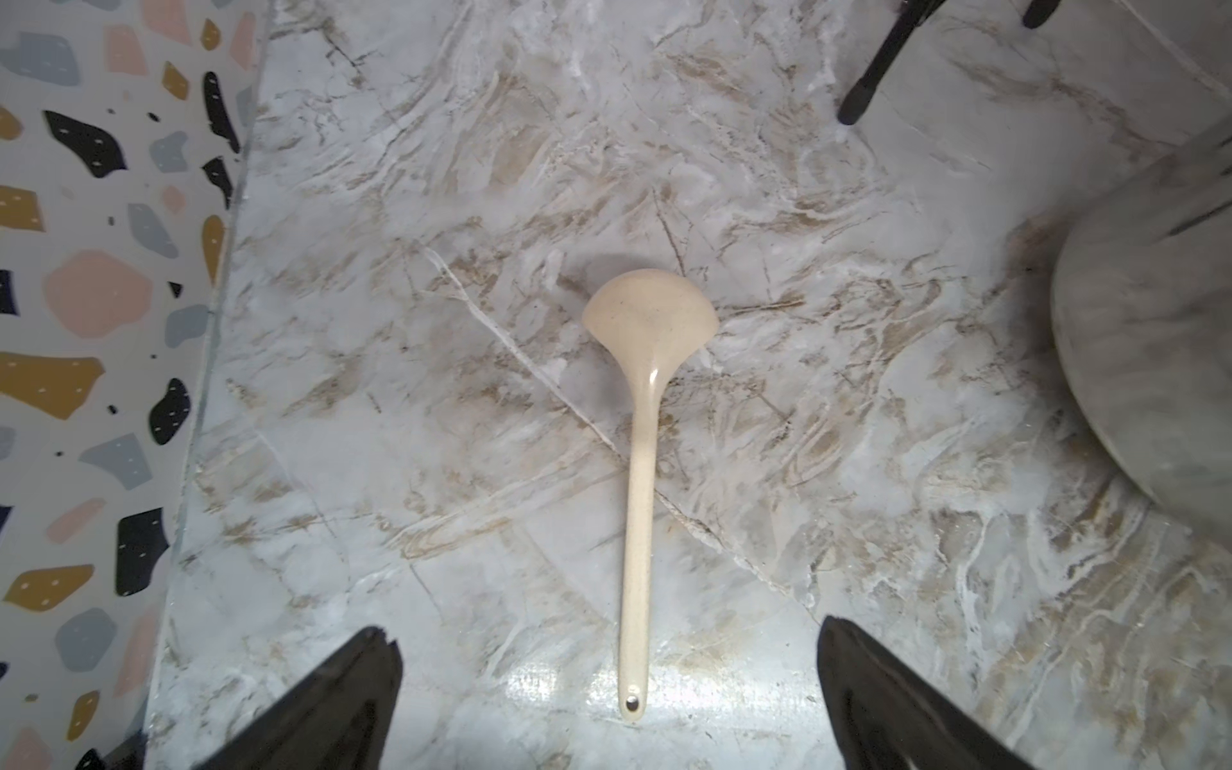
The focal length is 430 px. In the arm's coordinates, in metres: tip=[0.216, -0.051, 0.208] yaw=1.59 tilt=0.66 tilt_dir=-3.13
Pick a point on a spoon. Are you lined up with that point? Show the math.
Spoon: at (637, 467)
Where the gripper would land, going straight down: (606, 541)
Offset right in the picture ≈ 0.019 m
Offset up in the picture ≈ 0.045 m
Picture right, in the arm's axes = (cos(yaw), sin(yaw)) = (cos(1.59), sin(1.59)) = (-0.019, 1.000)
Picture up, in the arm's axes = (-sin(yaw), cos(yaw)) = (-1.000, -0.019)
Move = offset right * picture right + offset up * picture up = 0.019 * (-0.019, 1.000) + 0.045 * (-1.000, -0.019) = (-0.045, 0.018) m
New position = tip + move = (0.216, -0.051) + (-0.045, 0.018) = (0.171, -0.033) m
Length of the move = sqrt((-0.045)^2 + 0.018^2) = 0.048 m
Lined up (within 0.02 m)? 0.048 >= 0.02, so no
